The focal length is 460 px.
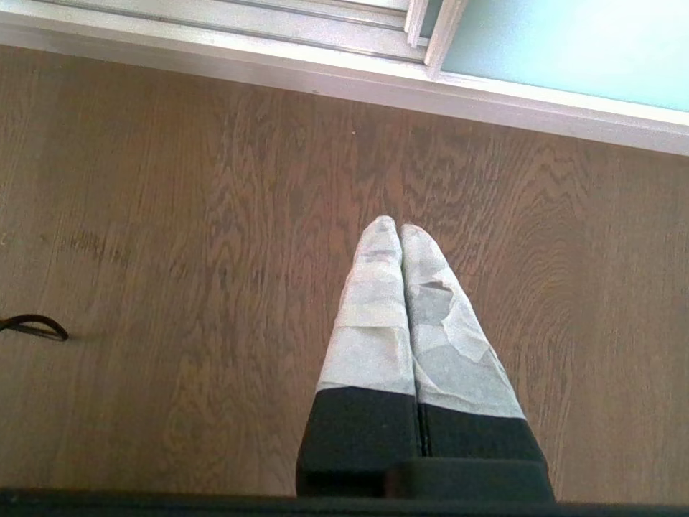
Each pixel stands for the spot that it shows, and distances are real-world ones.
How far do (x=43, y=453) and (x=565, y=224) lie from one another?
0.759 meters

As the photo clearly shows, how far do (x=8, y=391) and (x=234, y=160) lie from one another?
16.40 inches

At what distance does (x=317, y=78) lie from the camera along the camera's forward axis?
2.035 feet

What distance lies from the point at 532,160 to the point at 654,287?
0.251 m

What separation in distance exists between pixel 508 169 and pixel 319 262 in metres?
0.300

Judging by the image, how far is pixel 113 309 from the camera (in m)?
0.609

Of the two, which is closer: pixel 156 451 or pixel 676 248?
pixel 156 451

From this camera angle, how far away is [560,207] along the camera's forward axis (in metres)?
0.649

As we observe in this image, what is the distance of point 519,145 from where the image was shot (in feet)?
2.150

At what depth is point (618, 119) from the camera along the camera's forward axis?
0.596 m

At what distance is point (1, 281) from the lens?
0.609m

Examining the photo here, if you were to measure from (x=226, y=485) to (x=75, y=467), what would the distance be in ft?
0.633

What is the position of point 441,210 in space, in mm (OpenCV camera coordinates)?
(136, -66, 641)

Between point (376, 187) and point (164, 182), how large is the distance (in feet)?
0.951

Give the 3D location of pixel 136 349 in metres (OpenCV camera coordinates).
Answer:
(-0.271, 0.119, 0.604)

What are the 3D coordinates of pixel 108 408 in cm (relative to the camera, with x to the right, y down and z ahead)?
(-30.3, 19.4, 59.4)

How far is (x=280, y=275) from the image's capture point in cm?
62.2

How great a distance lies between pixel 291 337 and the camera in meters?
0.612

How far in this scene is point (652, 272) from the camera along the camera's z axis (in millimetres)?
644
